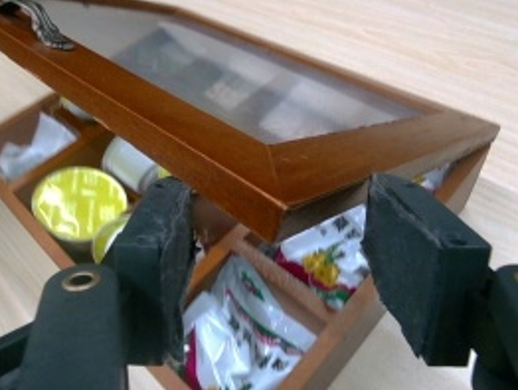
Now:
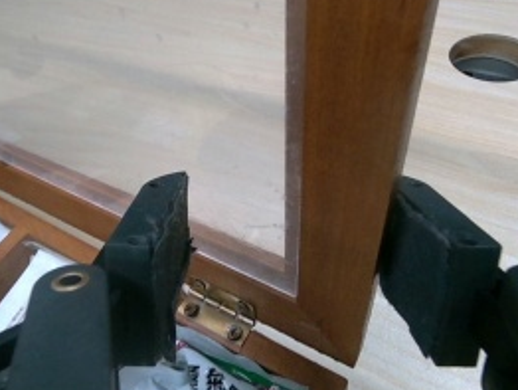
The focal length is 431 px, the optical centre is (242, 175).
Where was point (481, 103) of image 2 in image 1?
out of view
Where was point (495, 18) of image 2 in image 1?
out of view
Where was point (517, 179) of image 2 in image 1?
out of view
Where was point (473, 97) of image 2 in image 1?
out of view
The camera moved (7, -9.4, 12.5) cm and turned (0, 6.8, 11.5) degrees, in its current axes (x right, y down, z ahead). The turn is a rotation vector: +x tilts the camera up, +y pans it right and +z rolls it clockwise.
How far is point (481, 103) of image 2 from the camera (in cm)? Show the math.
Same point in image 1: out of view, so can't triangulate
Depth by eye ≈ 24.1 cm
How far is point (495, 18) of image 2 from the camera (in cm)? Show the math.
Same point in image 1: out of view, so can't triangulate
Depth by eye ≈ 29.0 cm
